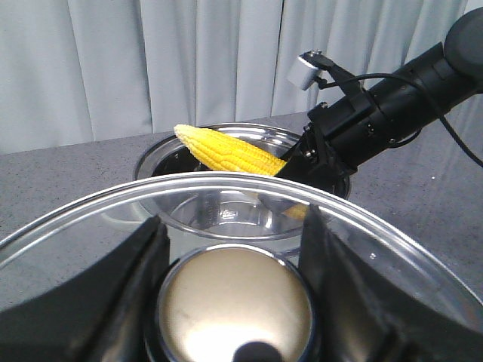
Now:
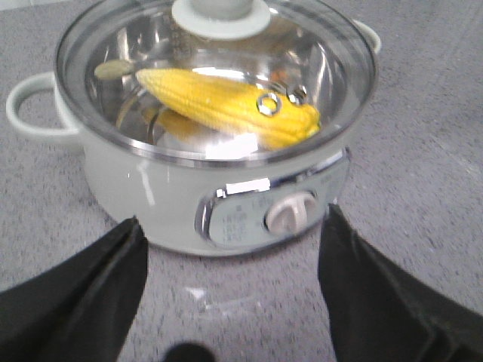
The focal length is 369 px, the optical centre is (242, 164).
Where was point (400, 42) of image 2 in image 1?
[384, 166]
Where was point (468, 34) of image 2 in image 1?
[441, 159]
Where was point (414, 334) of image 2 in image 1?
on the gripper
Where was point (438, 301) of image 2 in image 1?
on the gripper
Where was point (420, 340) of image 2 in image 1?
on the gripper
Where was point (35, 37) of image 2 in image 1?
[95, 164]
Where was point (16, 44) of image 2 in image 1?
[81, 170]
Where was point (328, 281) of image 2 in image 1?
on the gripper
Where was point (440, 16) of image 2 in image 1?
[416, 146]
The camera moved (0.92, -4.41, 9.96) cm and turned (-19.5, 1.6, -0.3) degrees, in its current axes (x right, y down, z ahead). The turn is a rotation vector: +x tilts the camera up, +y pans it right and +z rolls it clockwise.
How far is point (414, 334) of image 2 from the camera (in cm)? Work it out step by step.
Match in image 1: it moves with the camera, so can't triangulate
Estimated depth ≈ 7.0 cm
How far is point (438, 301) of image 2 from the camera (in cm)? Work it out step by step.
Match in image 1: it moves with the camera, so can't triangulate
Estimated depth ≈ 7.5 cm
